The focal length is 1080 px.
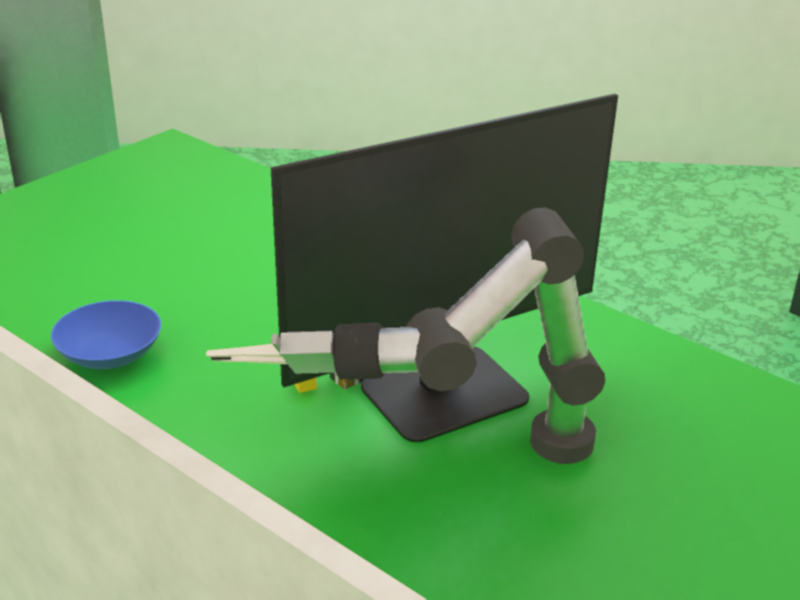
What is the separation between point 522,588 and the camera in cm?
132.8

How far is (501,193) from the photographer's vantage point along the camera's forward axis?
1.51 metres

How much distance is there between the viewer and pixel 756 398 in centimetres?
166.2

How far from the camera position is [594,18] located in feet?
12.56

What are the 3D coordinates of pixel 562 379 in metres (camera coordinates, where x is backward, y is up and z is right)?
(-1.445, -0.106, 0.217)

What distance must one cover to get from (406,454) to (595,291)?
1.88 m

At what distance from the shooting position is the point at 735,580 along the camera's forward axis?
1345 mm

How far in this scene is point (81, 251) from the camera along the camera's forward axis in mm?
2005

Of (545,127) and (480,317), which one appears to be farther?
(545,127)

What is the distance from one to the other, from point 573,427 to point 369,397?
0.32 meters

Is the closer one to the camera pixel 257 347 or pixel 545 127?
pixel 257 347

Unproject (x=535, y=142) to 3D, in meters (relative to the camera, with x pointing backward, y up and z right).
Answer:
(-1.499, 0.218, 0.187)

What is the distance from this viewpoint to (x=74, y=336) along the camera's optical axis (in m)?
1.74

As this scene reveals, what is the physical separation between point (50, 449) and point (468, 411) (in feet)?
2.73

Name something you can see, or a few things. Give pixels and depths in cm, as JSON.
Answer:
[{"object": "bowl", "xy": [106, 333], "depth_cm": 176.7}]

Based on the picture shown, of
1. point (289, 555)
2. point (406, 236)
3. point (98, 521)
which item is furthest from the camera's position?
point (406, 236)

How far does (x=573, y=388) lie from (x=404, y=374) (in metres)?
0.32

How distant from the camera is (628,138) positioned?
4063mm
